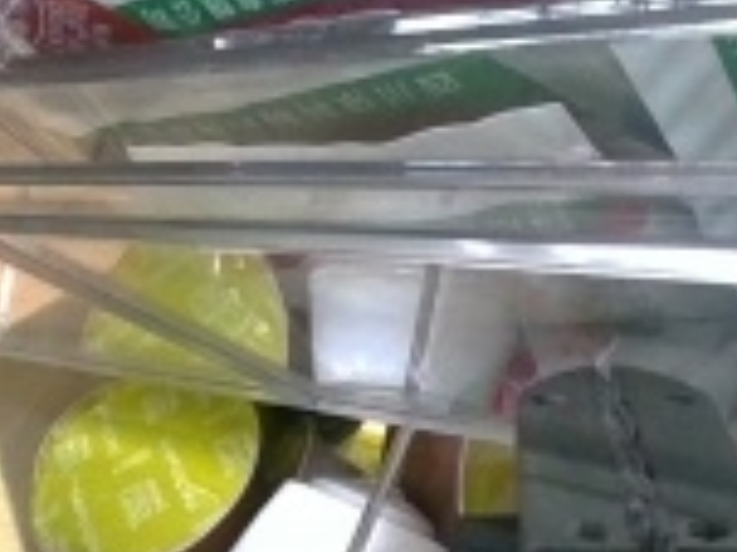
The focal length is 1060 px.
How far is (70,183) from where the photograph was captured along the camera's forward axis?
12.8cm

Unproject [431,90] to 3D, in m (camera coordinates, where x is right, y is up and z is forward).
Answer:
(0.006, 0.017, 0.104)

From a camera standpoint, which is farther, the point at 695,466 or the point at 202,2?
the point at 202,2

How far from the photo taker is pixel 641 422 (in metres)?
0.100

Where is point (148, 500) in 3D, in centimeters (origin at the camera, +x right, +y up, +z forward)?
(-4.5, -4.7, 22.5)

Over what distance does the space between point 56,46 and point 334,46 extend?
54 millimetres

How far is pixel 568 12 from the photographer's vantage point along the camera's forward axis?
0.265 feet

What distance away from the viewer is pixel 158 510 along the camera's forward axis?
0.222 meters

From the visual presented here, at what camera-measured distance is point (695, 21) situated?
0.072 meters

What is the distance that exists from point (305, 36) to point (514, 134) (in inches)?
0.87

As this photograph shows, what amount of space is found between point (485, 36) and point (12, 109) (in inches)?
2.58

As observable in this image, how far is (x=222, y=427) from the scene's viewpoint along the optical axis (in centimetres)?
23.2

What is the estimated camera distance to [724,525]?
0.078 meters

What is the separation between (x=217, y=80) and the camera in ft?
0.372

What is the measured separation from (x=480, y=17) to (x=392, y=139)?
24 millimetres

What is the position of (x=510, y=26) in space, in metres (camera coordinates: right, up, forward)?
(0.011, 0.019, 0.085)

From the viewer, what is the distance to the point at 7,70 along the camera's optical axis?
0.410 ft

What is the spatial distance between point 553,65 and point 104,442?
0.173 meters

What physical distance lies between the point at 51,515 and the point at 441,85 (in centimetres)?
16.6
